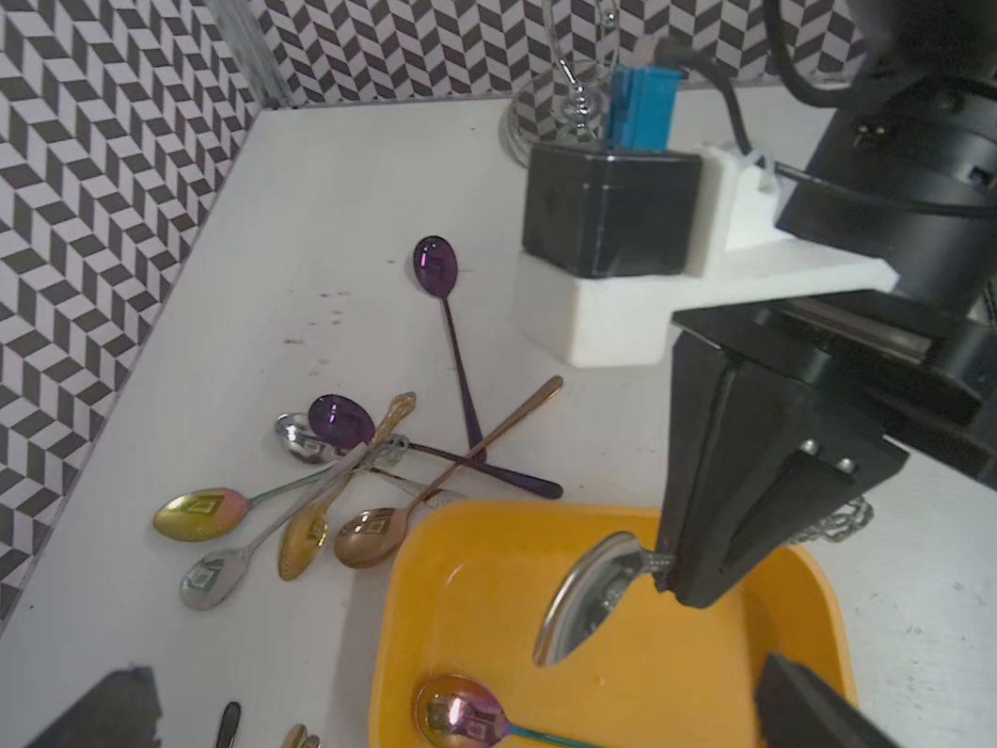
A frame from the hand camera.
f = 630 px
Input: Does the end effector have to travel left to line up with the dark purple spoon at pixel (340, 421)?
Options: Yes | No
Output: Yes
Input: Could you tell me how far to the left or right the gold spoon at pixel (371, 534) is from the fingers?
Options: left: 0.031 m | right: 0.031 m
Output: left: 0.031 m
Input: Along the gripper's forward direction, how far do the fingertips have left to the gold spoon at pixel (371, 534)?
Options: 0.278 m | 0.466 m
Output: 0.278 m
Input: Tell me whether the jaws would still fall short of the dark purple spoon at pixel (340, 421) once pushed 0.22 m along their axis.
Options: No | Yes
Output: Yes
